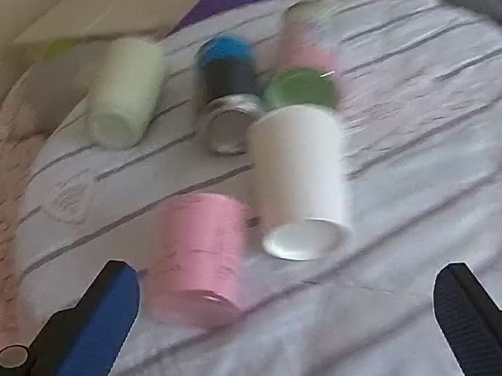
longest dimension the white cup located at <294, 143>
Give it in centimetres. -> 10.4 cm
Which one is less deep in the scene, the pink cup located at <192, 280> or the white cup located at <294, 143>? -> the pink cup
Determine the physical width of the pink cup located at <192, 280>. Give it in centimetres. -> 4.8 cm
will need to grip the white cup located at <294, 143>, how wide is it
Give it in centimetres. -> 5.9 cm
